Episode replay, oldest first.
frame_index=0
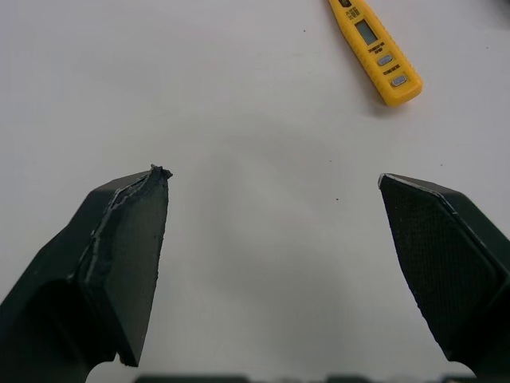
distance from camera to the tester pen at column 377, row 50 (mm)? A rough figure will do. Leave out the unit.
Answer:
166
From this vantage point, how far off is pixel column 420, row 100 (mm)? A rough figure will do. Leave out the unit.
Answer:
156
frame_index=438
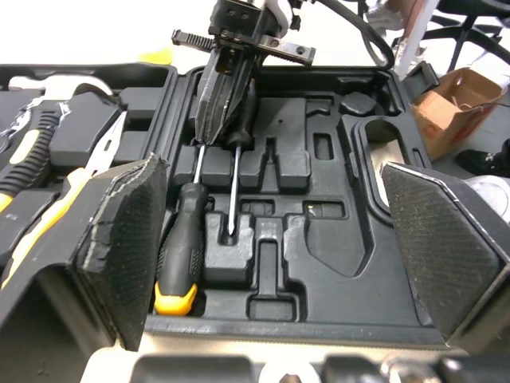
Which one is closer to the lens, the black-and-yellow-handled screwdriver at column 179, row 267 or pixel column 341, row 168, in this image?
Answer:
black-and-yellow-handled screwdriver at column 179, row 267
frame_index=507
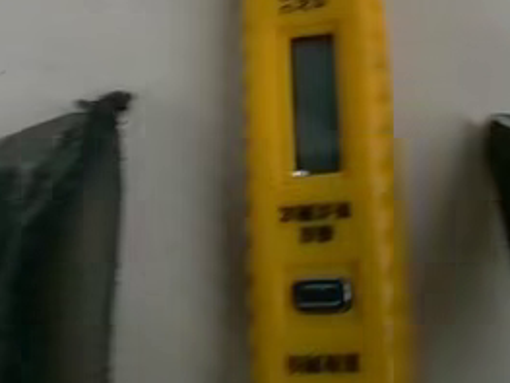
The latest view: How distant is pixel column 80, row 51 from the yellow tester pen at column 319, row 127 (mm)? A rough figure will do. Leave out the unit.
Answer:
33
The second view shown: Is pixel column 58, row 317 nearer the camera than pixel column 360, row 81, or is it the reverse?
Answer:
pixel column 58, row 317
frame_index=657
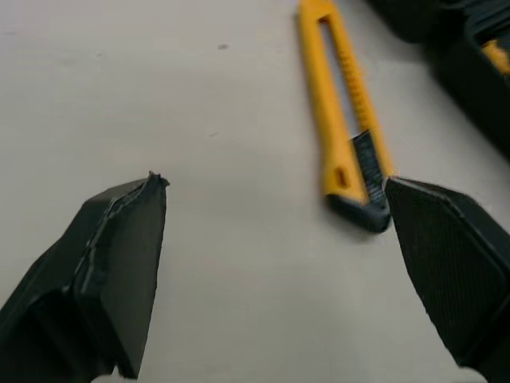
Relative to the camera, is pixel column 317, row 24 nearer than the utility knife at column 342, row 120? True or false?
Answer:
false
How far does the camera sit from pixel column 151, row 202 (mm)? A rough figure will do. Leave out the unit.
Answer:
85
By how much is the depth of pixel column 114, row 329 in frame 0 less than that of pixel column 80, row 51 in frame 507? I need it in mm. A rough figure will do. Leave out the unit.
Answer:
36
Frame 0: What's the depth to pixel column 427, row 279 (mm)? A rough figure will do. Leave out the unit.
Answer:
74
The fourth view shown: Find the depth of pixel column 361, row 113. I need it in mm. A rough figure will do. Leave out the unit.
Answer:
163
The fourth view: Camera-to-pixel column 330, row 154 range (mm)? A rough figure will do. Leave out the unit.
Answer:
145
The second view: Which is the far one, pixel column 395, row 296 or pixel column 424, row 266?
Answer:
pixel column 395, row 296
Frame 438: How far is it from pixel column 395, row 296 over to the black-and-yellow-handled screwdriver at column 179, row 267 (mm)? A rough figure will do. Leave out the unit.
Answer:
125
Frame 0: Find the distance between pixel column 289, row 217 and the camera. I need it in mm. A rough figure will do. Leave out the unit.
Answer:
137
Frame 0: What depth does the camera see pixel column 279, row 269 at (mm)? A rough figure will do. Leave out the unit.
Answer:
126
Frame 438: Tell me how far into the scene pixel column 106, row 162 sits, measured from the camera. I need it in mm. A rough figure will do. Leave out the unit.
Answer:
234
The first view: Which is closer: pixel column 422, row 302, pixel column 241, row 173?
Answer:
pixel column 422, row 302
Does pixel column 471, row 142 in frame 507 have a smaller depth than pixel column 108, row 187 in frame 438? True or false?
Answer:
false
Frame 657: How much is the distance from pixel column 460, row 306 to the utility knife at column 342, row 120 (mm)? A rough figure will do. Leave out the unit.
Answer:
110
